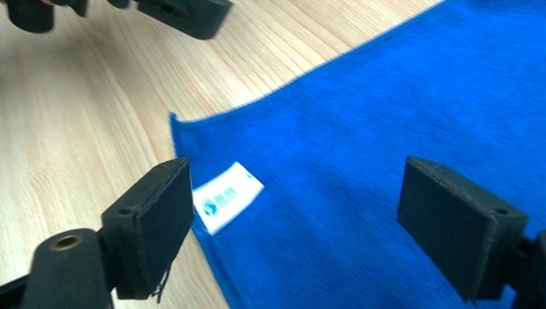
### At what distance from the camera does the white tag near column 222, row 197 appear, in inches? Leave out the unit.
5.6

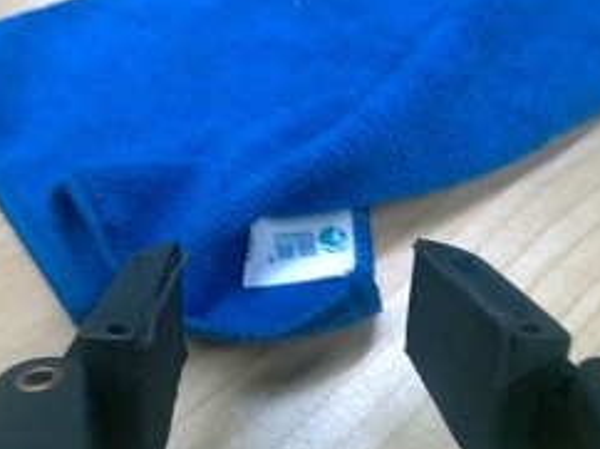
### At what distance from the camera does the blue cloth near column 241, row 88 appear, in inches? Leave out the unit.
7.7

